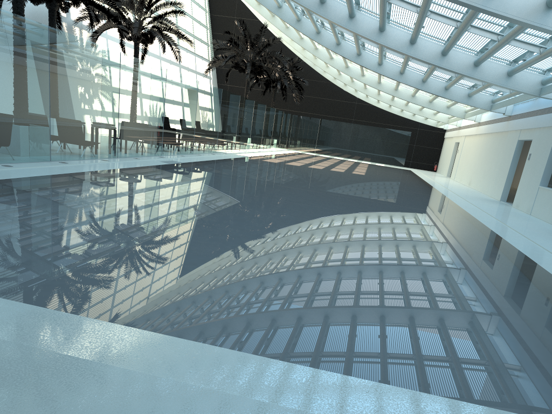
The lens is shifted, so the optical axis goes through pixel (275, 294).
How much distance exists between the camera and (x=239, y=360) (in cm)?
294

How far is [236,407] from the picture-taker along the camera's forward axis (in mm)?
2387

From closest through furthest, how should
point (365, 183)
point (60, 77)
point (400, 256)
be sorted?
point (400, 256) < point (60, 77) < point (365, 183)

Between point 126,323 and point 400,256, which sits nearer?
point 126,323

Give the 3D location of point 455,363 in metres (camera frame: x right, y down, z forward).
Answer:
(1.29, 0.49, 3.39)

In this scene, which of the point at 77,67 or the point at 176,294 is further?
the point at 77,67

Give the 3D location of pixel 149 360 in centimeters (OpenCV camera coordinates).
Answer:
(-74, 39, 275)

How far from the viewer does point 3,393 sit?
2.22 meters

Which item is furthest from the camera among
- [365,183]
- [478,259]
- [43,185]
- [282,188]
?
[365,183]

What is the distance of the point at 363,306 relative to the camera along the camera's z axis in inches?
168

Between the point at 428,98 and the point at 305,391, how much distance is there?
25740mm

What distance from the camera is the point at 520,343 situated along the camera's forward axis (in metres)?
3.95

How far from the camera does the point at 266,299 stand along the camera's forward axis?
4.08 m

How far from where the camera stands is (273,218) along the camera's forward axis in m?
7.89

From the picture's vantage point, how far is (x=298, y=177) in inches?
630

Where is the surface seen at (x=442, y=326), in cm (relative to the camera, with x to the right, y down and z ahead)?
(145, 28, 408)

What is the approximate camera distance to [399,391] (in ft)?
9.43

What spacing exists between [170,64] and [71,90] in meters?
22.1

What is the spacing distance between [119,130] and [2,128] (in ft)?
13.9

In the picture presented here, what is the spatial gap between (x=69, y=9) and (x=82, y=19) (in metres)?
0.85

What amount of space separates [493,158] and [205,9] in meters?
27.0

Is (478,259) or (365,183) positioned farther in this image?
(365,183)

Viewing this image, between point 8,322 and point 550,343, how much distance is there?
422 cm
